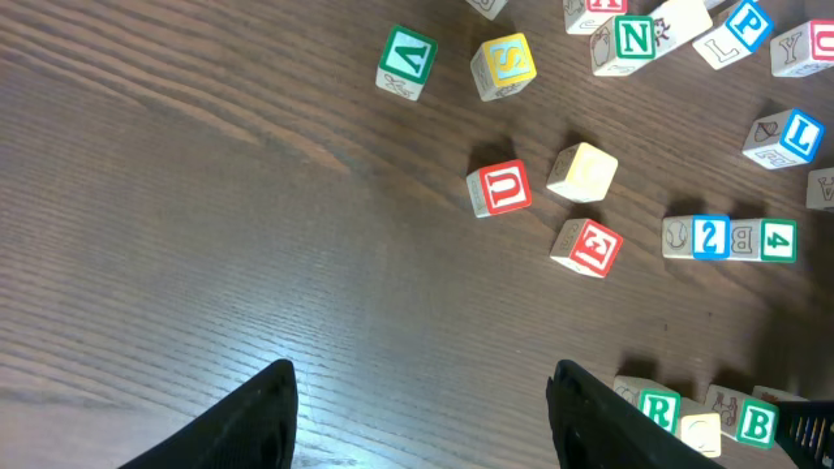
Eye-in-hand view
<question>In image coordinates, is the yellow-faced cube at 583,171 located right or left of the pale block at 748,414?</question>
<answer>Left.</answer>
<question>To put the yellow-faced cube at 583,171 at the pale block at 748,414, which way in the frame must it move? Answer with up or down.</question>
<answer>Down.</answer>
